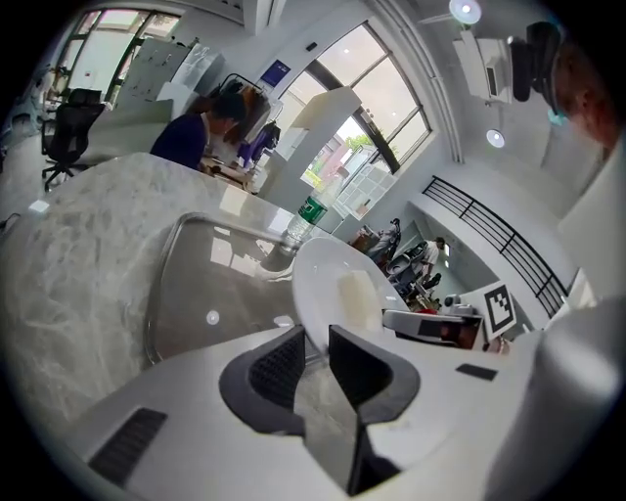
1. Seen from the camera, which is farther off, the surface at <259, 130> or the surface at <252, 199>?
the surface at <259, 130>
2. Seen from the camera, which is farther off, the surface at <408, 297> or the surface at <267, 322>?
the surface at <408, 297>
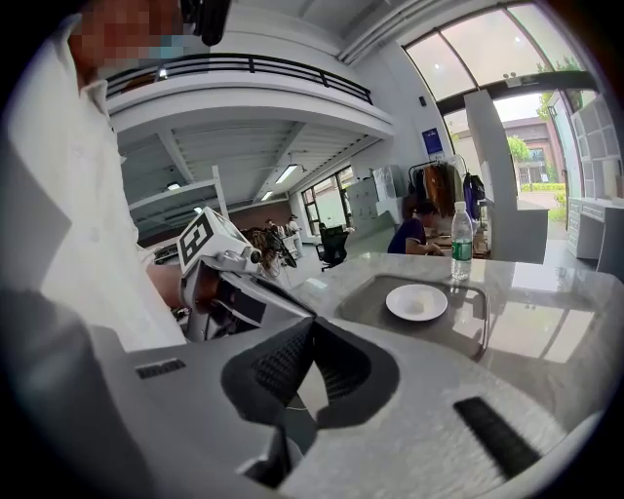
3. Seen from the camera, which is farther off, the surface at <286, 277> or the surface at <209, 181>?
the surface at <286, 277>
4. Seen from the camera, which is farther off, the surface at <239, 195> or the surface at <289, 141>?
the surface at <239, 195>
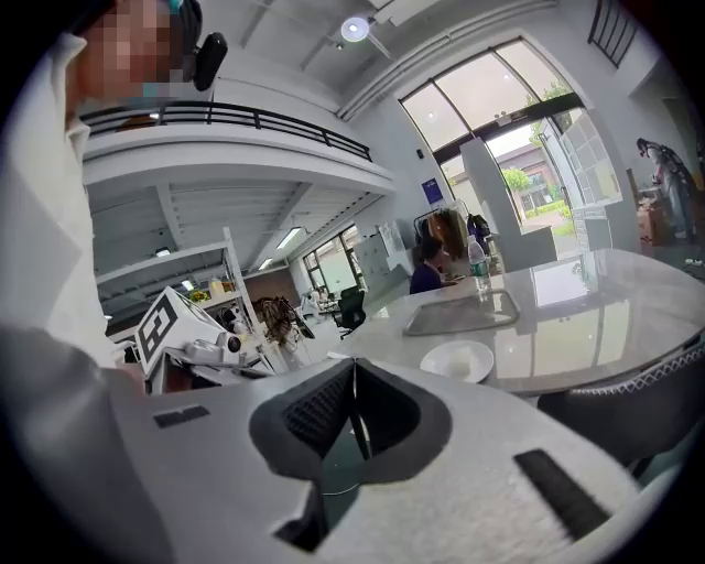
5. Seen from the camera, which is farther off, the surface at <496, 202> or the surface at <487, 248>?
the surface at <487, 248>
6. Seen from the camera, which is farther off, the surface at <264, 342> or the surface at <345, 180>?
the surface at <345, 180>
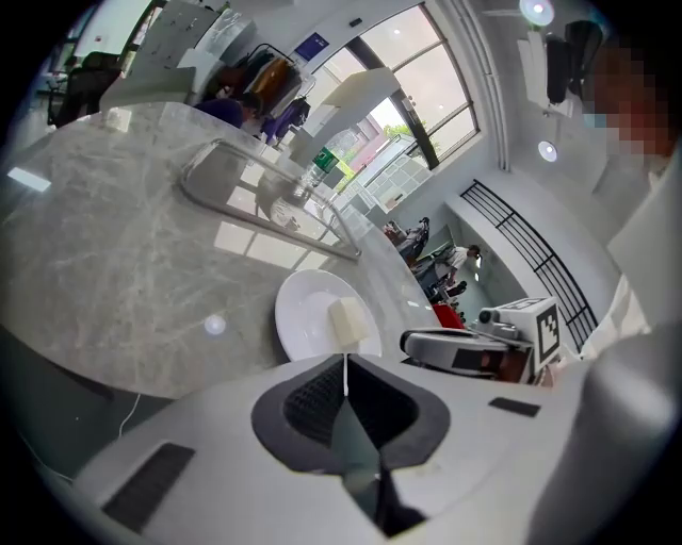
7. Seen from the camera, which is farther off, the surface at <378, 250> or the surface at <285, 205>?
the surface at <378, 250>
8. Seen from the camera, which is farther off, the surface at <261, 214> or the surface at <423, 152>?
the surface at <423, 152>
